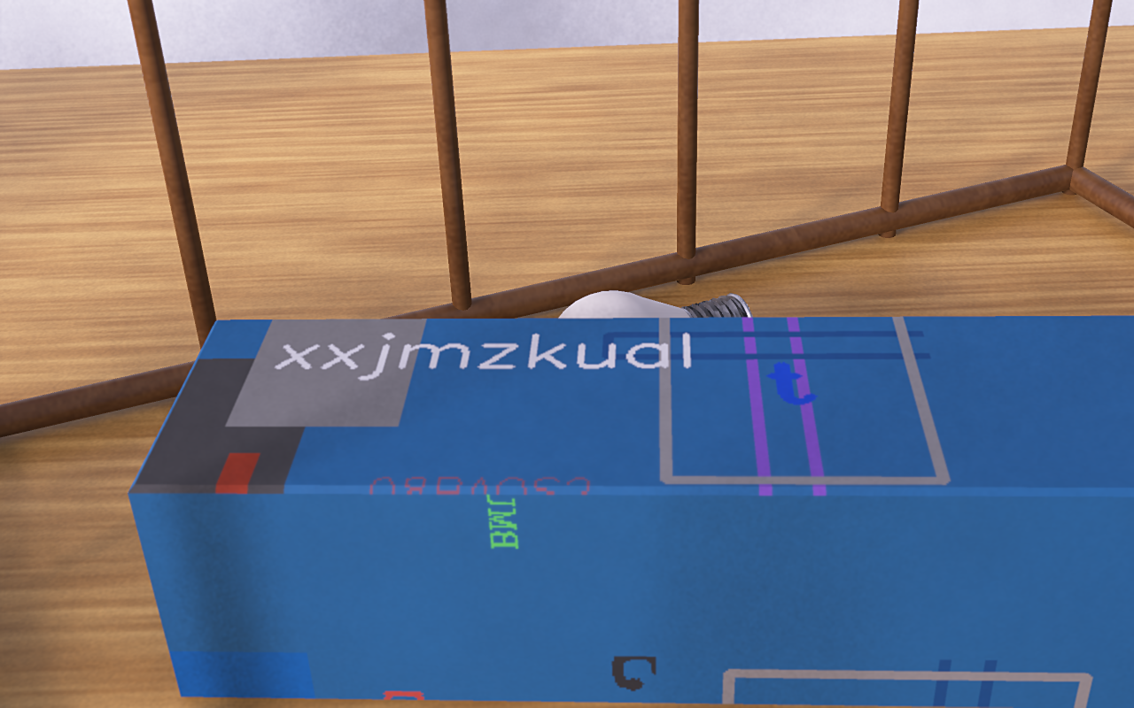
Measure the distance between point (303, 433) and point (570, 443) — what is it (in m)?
0.037

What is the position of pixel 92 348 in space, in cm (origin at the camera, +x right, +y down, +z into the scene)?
(-9.7, -0.1, 28.7)

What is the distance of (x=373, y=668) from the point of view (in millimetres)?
197

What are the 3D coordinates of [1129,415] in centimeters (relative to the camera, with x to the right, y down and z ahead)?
(7.5, 0.8, 18.7)

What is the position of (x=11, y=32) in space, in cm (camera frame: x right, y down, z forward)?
(-22.8, -13.2, 57.4)

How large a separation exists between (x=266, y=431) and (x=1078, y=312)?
17.3 cm

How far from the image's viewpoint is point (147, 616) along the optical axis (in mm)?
218

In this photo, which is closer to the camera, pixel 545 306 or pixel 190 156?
pixel 545 306

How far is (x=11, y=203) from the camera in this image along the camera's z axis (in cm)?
34.7

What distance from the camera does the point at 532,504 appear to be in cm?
18.0

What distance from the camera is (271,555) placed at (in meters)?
0.187

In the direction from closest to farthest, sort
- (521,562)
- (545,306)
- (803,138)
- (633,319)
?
(521,562), (633,319), (545,306), (803,138)

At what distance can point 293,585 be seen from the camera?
190mm

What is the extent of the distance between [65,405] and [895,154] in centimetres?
17.8

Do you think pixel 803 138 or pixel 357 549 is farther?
pixel 803 138

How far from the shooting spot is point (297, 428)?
0.629 ft

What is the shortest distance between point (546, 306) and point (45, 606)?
0.374 feet

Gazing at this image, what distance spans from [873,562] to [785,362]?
0.033m

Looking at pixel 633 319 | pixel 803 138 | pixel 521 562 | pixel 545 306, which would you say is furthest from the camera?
pixel 803 138

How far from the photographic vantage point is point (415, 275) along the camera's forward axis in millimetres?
308

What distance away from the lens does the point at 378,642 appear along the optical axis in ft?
0.638

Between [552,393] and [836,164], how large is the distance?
0.174 meters

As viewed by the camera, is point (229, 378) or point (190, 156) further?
point (190, 156)
